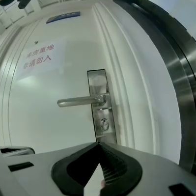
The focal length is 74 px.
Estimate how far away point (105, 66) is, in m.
0.28
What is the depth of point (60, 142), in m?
0.23
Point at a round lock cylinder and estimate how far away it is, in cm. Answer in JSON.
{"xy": [104, 123], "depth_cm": 24.1}
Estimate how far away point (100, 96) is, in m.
0.20
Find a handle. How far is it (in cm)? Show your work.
Position in the image: (81, 100)
Endpoints: (57, 104), (105, 98)
Size in the image = sqrt((105 - 57)**2 + (104 - 98)**2) = 48 px
Actual size ~ 13.0 cm
Distance = focal length * actual size / size in the image = 74 * 13.0 / 48 = 20.0 cm
